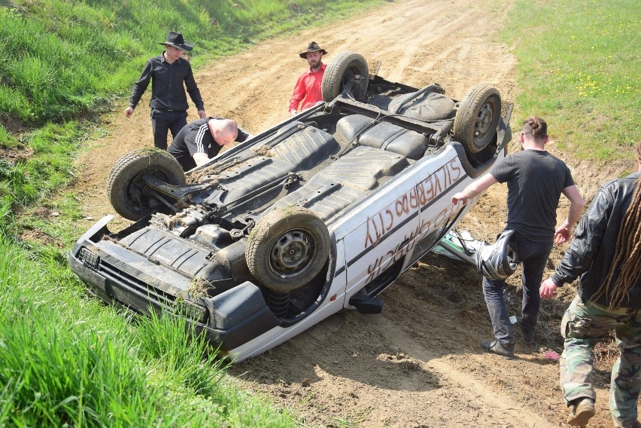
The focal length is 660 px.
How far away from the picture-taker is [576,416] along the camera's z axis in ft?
14.8

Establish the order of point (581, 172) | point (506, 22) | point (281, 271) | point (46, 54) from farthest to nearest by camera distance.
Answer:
point (506, 22), point (46, 54), point (581, 172), point (281, 271)

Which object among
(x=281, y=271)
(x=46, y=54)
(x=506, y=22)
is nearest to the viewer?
(x=281, y=271)

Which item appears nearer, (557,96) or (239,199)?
(239,199)

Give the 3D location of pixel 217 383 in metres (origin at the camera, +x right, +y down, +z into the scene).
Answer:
(-0.67, 1.11, 4.32)

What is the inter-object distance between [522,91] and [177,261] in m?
8.62

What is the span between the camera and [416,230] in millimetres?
6223

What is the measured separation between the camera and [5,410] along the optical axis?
109 inches

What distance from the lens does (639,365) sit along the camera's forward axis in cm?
462

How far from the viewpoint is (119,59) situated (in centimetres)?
1243

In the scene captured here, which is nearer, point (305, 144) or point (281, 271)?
point (281, 271)

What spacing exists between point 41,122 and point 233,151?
4.27m

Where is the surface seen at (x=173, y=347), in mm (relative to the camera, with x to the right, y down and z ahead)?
(-941, 855, 4211)

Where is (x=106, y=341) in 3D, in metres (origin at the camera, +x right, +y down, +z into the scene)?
(-1.19, 0.71, 3.64)

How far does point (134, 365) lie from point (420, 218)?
3360mm

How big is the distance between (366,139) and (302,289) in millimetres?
1890

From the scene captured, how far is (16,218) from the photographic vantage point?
23.1 feet

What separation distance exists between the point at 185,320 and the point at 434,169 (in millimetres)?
2896

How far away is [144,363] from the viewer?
421 cm

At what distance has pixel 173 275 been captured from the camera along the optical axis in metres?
5.00

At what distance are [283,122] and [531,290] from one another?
3.12 m

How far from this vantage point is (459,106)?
267 inches

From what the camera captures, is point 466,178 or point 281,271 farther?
point 466,178
